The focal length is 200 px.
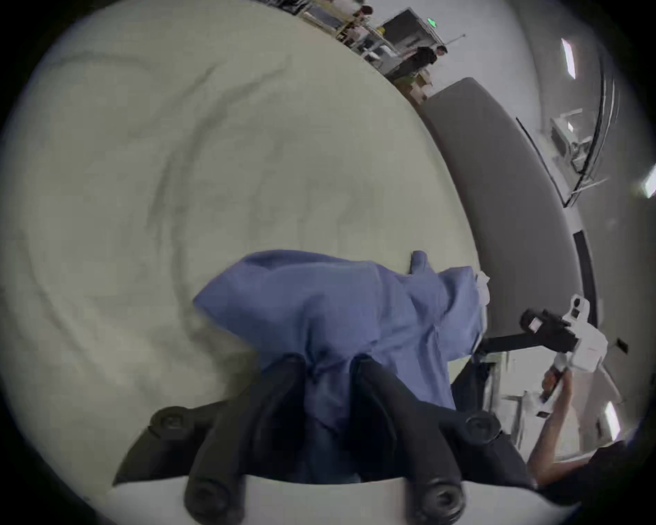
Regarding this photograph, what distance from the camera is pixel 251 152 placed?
6.29 inches

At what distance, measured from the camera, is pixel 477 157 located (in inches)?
28.18

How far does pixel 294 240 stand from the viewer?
17.0cm

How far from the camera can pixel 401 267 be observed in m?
0.27

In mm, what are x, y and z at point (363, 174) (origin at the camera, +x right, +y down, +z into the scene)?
(52, -129, 269)

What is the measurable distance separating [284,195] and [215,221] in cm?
6.9

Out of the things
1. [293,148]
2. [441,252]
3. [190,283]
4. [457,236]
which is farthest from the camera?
[457,236]

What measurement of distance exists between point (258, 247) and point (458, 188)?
1049 millimetres

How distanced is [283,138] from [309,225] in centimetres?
10.9

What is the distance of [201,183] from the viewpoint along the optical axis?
0.13m

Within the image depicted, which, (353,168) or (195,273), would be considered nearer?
(195,273)

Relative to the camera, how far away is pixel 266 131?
0.17m

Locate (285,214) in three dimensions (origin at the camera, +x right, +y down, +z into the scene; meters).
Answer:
(-0.038, -0.043, 0.170)

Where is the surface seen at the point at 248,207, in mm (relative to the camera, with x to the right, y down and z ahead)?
(-65, -45, 149)

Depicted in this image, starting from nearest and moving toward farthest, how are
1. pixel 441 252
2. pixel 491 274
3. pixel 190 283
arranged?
pixel 190 283 → pixel 441 252 → pixel 491 274

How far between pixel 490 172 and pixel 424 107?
68.1 cm

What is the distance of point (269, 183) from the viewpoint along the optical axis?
16.6cm

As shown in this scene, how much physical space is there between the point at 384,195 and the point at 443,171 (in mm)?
690

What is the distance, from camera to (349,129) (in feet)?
0.94

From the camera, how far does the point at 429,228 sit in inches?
15.16

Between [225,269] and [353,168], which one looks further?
[353,168]

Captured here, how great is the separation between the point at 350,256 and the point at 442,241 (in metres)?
0.33

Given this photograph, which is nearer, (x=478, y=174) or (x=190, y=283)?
(x=190, y=283)
